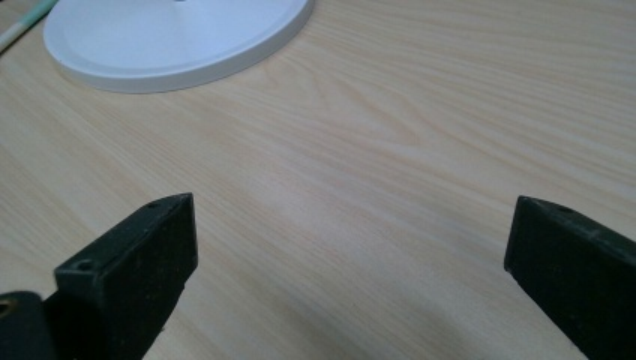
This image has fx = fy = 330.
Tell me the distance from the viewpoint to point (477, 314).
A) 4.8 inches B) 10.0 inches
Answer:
A)
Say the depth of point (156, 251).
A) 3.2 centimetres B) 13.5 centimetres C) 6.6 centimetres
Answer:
C)
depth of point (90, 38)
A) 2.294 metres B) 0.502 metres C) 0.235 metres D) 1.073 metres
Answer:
C)
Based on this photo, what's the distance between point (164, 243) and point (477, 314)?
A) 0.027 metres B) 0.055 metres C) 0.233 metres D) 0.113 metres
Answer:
D)
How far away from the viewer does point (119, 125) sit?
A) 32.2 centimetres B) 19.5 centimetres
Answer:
B)
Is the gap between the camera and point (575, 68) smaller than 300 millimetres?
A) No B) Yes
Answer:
B)
